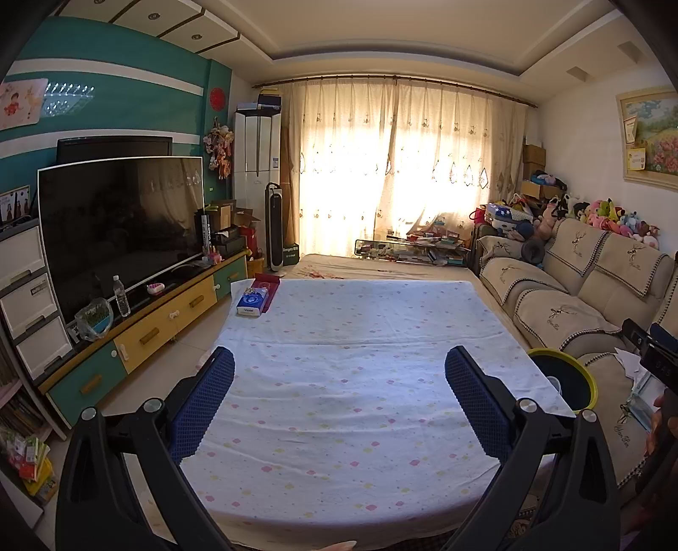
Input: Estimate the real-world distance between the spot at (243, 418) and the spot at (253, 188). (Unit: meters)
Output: around 2.571 meters
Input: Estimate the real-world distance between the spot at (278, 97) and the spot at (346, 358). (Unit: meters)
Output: around 2.828 meters
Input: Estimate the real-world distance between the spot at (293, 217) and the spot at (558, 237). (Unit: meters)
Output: around 2.824 meters
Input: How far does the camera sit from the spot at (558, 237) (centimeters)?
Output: around 164.5 centimeters
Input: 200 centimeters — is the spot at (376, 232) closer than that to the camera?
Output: nope
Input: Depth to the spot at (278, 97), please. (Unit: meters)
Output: around 2.236 meters
